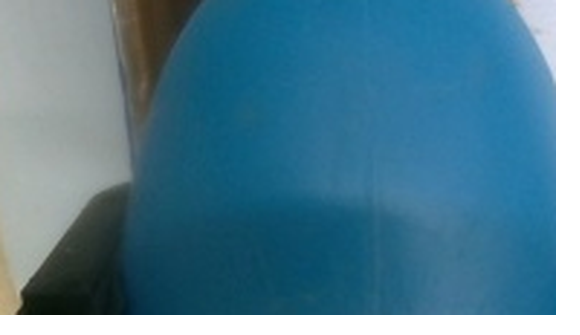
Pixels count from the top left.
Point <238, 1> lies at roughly 8.4 cm from the camera.
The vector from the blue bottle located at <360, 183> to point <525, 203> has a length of 2.1 cm.
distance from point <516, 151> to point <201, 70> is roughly 4.1 cm
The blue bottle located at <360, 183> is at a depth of 7.1 cm.
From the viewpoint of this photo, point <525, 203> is 7.6 cm away.
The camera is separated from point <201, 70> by 8.1 cm.
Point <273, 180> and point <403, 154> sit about 1.5 cm from each other.
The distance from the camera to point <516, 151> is 7.7 cm.
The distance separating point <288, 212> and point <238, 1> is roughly 3.1 cm.
